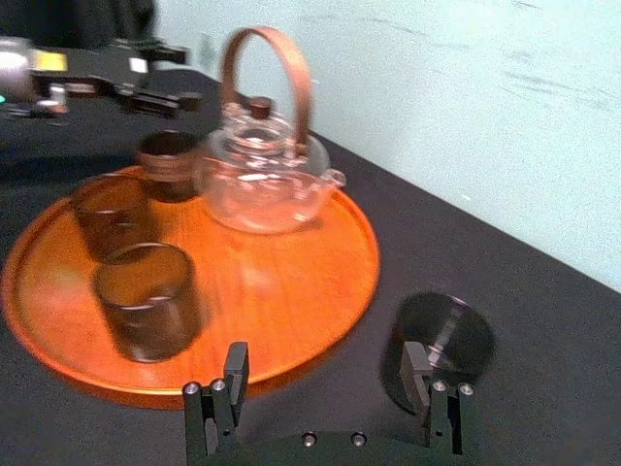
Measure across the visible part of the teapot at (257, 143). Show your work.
Actual span ≈ 18.6 cm
Endpoints: (226, 51), (287, 230)
Span in the image = sqrt((287 - 226)^2 + (230 - 51)^2) = 189 px
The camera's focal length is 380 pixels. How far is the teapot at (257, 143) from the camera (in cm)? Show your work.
Distance from the camera = focal length * actual span / span in the image = 380 * 18.6 / 189 = 37.4 cm
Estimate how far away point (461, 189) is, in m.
0.48
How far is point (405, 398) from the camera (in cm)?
25.5
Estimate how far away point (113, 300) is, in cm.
27.8
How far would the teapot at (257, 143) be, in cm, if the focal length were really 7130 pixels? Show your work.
Distance from the camera = focal length * actual span / span in the image = 7130 * 18.6 / 189 = 701.7 cm
